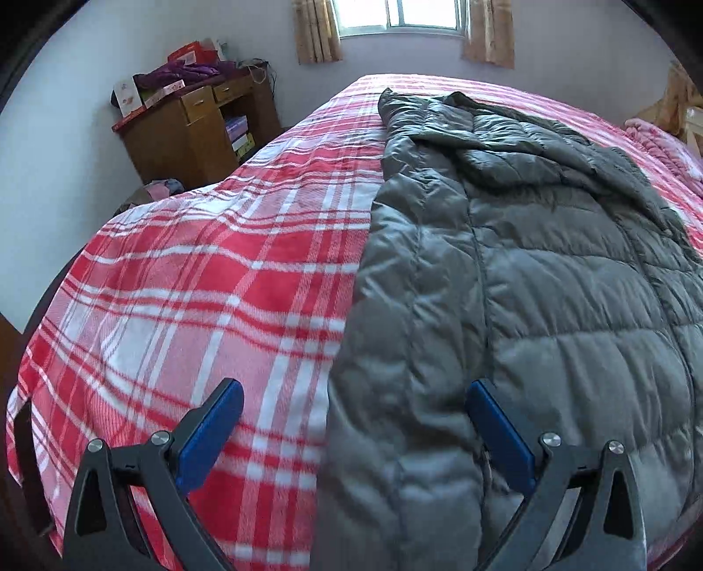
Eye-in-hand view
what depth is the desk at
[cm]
100.1
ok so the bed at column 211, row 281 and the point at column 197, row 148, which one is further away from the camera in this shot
point at column 197, row 148
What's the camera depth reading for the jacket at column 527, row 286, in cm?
13.4
